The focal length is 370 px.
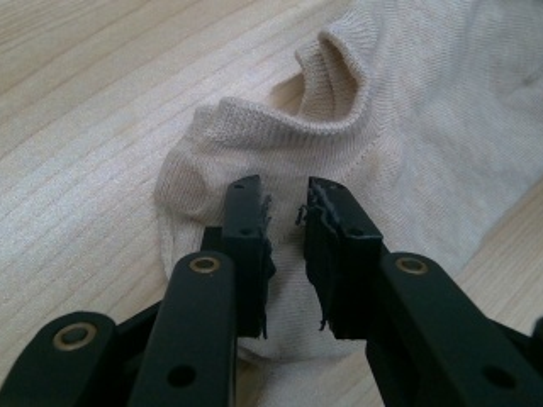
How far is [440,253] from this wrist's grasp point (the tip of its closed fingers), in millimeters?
49

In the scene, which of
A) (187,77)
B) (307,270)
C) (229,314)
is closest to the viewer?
(229,314)

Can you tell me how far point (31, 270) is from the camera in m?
0.092

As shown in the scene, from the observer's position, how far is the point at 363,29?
0.106 m

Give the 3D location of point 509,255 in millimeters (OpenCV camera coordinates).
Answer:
(88, 19, 141)

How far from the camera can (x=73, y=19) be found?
4.31 inches

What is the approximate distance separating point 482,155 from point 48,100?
14.0 cm

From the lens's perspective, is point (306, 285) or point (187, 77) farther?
point (187, 77)

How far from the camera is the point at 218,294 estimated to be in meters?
0.063

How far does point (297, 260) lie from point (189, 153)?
0.040 m

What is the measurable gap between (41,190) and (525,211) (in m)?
0.169

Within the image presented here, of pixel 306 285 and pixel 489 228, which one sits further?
pixel 489 228

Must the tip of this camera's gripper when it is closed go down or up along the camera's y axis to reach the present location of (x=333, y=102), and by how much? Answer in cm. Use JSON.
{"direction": "up", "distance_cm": 3.5}

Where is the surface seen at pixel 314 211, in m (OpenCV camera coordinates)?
(0.010, 0.002, 0.088)

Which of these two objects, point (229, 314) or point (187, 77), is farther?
point (187, 77)

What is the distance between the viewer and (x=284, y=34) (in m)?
0.131

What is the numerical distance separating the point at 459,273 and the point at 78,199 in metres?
0.118

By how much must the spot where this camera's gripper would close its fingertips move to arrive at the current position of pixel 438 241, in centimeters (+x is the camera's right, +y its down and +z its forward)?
(4.8, 0.5, 0.2)

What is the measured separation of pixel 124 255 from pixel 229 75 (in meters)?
0.067

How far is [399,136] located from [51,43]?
110mm

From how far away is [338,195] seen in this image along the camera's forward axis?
89 millimetres

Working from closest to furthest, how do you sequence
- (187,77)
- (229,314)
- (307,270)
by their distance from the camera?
1. (229,314)
2. (307,270)
3. (187,77)

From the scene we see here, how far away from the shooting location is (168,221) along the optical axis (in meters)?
0.093

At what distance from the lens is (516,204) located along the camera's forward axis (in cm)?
14.4

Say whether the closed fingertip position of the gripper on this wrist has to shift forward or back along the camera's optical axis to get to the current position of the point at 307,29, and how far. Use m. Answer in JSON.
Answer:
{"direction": "forward", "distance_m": 0.022}

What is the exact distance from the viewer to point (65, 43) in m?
0.107

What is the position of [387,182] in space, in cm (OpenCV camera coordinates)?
(3.3, -0.6, 10.8)
